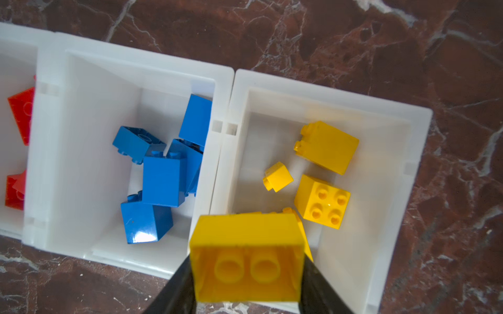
**I'd like to know the vertical offset, gripper frame, from my fingers' line to the yellow bricks @ (326, 146). Give it in centimeters.**
2.7 up

**Give the horizontal offset in the image from the fingertips to the yellow bricks @ (326, 146). Give it in centimeters.**
6.8 right

**So if I just push forward from here, do I pass within 4.2 centimetres of the blue bricks @ (163, 182)?**
Nope.

**how far do the fingers have to go forward to get to the blue bricks @ (163, 182)
Give it in centimeters. Just the number.**
6.1

**With 4 centimetres more along my pointing direction, would I still be short of the yellow bricks @ (326, 146)?**
Yep.

